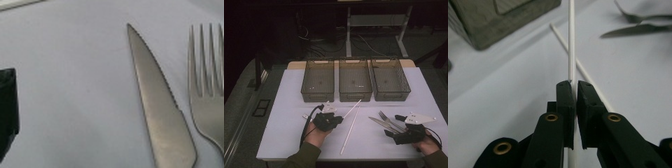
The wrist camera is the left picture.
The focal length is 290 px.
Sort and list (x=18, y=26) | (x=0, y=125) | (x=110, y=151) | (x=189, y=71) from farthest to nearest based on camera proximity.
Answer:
(x=18, y=26) > (x=189, y=71) > (x=110, y=151) > (x=0, y=125)

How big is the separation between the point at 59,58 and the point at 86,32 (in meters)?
0.027

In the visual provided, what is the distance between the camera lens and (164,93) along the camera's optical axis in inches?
6.45

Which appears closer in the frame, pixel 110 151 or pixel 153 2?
pixel 110 151

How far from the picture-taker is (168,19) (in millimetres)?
200

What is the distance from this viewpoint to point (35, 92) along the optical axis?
17.2 cm

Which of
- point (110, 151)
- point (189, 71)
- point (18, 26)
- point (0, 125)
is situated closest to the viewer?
point (0, 125)

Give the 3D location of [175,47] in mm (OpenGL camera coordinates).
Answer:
(40, 23, -185)

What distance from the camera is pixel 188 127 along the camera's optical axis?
0.503 ft

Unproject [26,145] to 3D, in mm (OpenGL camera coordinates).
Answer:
(-44, -31, -152)

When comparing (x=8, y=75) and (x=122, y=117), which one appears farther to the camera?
(x=122, y=117)

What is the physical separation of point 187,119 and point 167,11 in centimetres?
8.6

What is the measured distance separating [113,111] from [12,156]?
0.056m

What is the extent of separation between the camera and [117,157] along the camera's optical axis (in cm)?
14.6

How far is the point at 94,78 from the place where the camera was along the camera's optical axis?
0.572 ft

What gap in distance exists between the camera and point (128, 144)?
0.489 ft

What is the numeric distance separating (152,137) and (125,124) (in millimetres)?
16

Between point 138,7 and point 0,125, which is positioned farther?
point 138,7

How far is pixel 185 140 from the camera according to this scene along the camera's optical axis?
147mm

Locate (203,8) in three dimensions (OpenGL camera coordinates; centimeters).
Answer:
(6.5, 5.4, -20.5)

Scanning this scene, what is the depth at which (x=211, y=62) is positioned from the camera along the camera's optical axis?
16.7cm

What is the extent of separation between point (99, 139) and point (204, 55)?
83 mm
